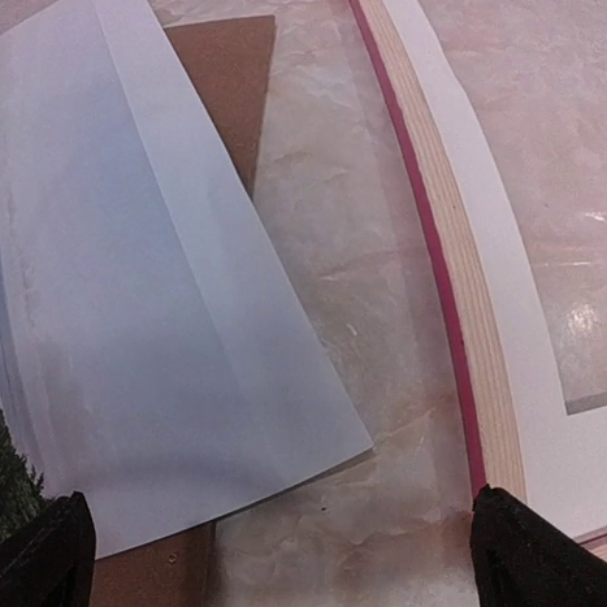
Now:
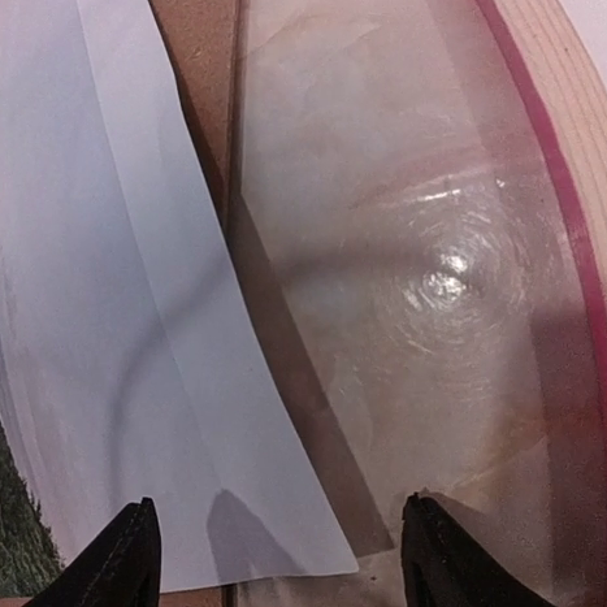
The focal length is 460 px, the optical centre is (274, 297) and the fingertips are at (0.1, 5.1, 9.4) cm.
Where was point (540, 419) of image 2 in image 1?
[425, 400]
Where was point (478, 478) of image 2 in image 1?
[390, 436]
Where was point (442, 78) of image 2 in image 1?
[379, 210]
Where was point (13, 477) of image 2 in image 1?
[6, 457]
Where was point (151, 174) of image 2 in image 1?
[201, 221]
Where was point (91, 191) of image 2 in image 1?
[137, 219]
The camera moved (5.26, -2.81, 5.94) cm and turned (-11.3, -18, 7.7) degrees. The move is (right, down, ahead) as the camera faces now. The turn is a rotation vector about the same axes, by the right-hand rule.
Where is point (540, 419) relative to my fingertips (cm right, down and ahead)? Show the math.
Match in image 1: (425, 400)
Lens distortion: significant, but it mostly cancels in the depth
Without the rotation = (425, 400) rotated by (11.3, 18, -7.7) degrees = (613, 282)
Disparity in y = 282 - 419 = -137 px
Pixels from centre = 282 - 297 = -15 px
Depth = (focal length * move down - pixels from centre * move ahead) / disparity = (460 * (-2.81) - (-15) * 5.94) / (-137) = (-1292.6 - (-89.1)) / (-137) = -1203.5 / (-137) = 8.8 cm
Right of the camera ≈ 5.9 cm
Down from the camera ≈ 2.7 cm
From the fingertips = (right, down, depth) - fingertips = (5.9, 2.7, 8.8) - (0.1, 5.1, 9.4) = (5.8, -2.4, -0.6) cm
If I closed now, would that point be between the fingertips? no
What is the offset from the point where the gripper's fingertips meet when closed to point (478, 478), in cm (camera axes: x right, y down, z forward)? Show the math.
Match in image 1: (390, 436)
Lens distortion: too large to triangulate
Depth ≈ 8.7 cm
Right of the camera ≈ 4.4 cm
Down from the camera ≈ 3.9 cm
From the fingertips = (right, down, depth) - fingertips = (4.4, 3.9, 8.7) - (0.1, 5.1, 9.4) = (4.3, -1.2, -0.7) cm
If I closed now, would that point be between the fingertips? maybe
